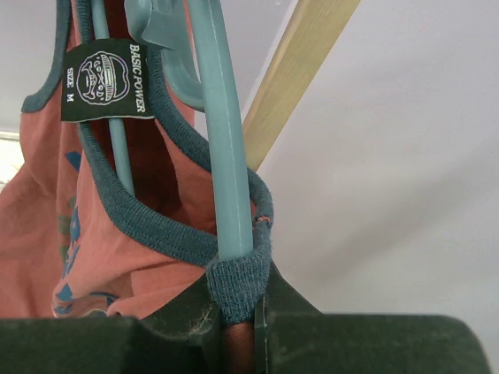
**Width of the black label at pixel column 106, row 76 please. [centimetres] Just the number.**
3.9

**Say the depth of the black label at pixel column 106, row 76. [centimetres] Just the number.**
15.4

